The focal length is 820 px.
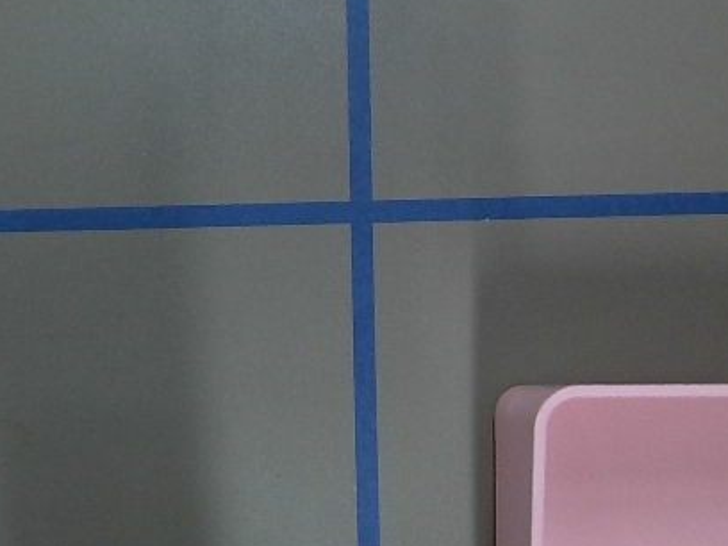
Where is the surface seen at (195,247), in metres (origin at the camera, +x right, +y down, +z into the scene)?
(-0.075, -0.011, 0.365)

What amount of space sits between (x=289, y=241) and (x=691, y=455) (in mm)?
202

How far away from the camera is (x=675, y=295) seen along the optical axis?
0.38 metres

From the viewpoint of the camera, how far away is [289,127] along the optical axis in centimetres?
37.0

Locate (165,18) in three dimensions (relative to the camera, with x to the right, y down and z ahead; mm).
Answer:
(-88, -112, 369)

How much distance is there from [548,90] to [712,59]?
75 mm

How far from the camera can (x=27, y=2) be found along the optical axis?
0.37 metres

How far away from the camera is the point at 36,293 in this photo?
36.0 centimetres

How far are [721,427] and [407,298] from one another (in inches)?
5.92

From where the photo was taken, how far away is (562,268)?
1.225 ft

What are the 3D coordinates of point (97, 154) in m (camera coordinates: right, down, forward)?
(-0.118, -0.053, 0.364)

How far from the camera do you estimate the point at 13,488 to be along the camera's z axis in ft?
1.17

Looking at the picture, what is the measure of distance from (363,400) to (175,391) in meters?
0.08

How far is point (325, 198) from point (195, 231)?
60 millimetres

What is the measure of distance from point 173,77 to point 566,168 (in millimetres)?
179

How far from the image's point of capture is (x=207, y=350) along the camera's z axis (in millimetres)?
363

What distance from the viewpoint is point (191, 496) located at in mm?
360

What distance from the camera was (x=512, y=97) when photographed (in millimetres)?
376
